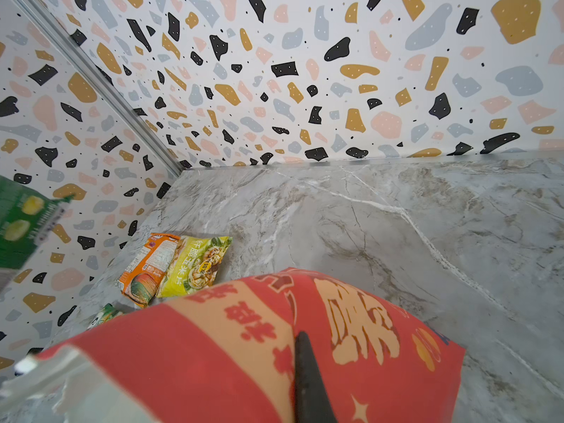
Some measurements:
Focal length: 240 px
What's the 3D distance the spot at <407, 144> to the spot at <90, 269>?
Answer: 85.5 cm or so.
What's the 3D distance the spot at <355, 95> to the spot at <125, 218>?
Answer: 72.2 cm or so.
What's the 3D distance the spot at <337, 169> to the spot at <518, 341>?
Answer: 37.9 cm or so.
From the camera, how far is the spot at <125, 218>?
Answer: Around 74.9 cm.
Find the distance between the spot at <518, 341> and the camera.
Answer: 24.3 cm or so.
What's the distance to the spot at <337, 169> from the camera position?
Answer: 52.3 cm or so.
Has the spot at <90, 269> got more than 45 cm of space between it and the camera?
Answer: Yes.
